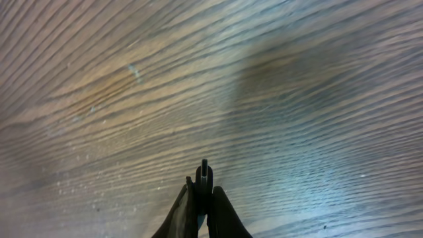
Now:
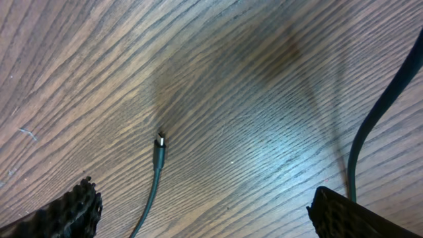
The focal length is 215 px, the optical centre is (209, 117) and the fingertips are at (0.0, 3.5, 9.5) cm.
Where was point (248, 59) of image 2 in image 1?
out of view
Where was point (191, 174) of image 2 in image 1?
[302, 174]
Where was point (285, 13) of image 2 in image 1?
out of view
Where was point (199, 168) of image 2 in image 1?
[317, 171]
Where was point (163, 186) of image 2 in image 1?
[261, 177]
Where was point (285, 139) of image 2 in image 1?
out of view
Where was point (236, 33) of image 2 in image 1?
out of view
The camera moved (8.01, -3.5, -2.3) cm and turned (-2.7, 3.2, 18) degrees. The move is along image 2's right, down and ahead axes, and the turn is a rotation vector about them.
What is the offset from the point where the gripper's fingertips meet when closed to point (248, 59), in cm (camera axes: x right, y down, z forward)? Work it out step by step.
Same point in image 1: out of view, so can't triangulate
Depth ~ 13.5 cm
Right of the camera = (x - centre x) * depth / focal length = (248 - 209) * 13.5 / 215 = 2.4 cm
Down from the camera = (y - centre y) * depth / focal length = (59 - 117) * 13.5 / 215 = -3.6 cm
Offset = (right, down, depth) - fingertips = (2.4, -3.6, 13.5) - (0.0, 3.5, 9.5) = (2.4, -7.1, 4.0) cm
Would the fingertips close on that exact spot? no
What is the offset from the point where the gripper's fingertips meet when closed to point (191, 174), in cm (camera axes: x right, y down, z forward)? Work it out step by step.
Same point in image 1: (302, 174)
Lens distortion: small
Without the rotation = (302, 174) rotated by (2.7, -3.2, -18) degrees = (299, 134)
Disparity in x = 299 - 191 = 108 px
Pixels from centre = 299 - 209 = 90 px
Depth = (focal length * move right - pixels from centre * move ahead) / disparity = (215 * 8.01 - 90 * (-2.3)) / 108 = (1722.15 - (-207)) / 108 = 1929.15 / 108 = 17.9 cm
Right of the camera = (x - centre x) * depth / focal length = (191 - 209) * 17.9 / 215 = -1.5 cm
Down from the camera = (y - centre y) * depth / focal length = (174 - 117) * 17.9 / 215 = 4.7 cm
Offset = (right, down, depth) - fingertips = (-1.5, 4.7, 17.9) - (0.0, 3.5, 9.5) = (-1.5, 1.2, 8.4) cm
Would the fingertips close on that exact spot? no
